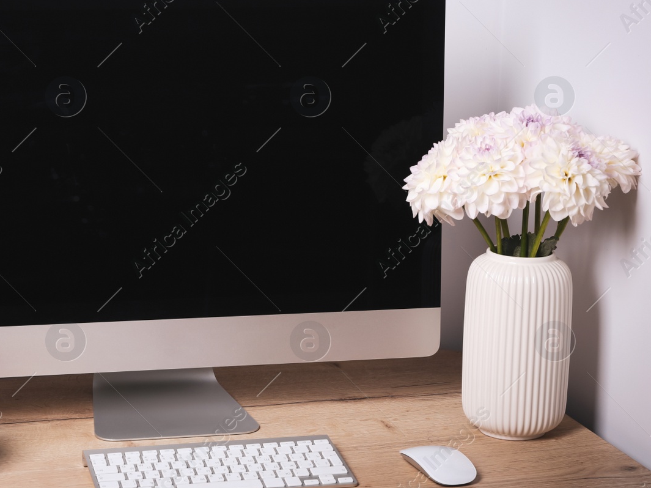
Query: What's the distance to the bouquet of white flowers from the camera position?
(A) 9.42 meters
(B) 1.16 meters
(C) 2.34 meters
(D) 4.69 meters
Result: (B)
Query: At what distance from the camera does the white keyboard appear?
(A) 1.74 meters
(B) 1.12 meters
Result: (B)
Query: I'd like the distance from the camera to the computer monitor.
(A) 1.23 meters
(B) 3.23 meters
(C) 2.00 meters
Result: (A)
